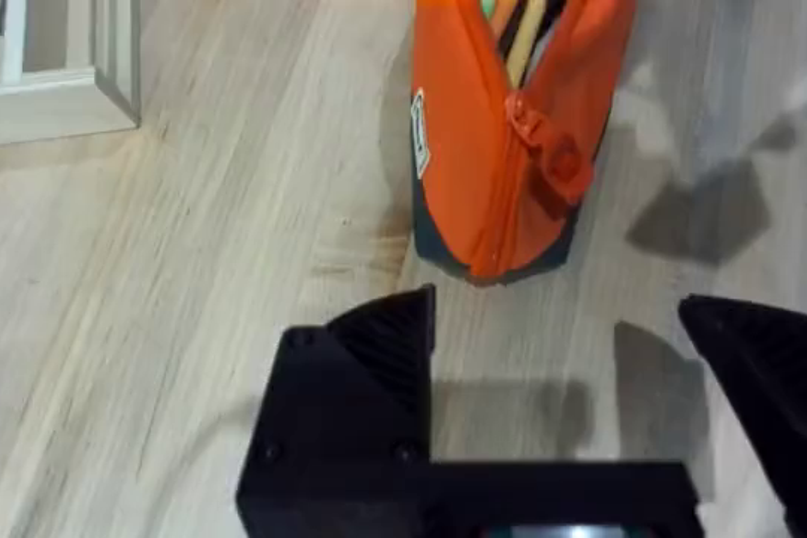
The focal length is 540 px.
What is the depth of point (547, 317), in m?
0.276
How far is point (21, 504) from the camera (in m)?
0.250
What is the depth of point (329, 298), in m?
0.277
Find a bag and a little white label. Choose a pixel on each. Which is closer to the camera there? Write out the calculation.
Bag: pixel (505, 139), depth ≈ 20.3 cm
Little white label: pixel (419, 129), depth ≈ 25.8 cm
Comparison: 20.3 < 25.8
Closer: bag
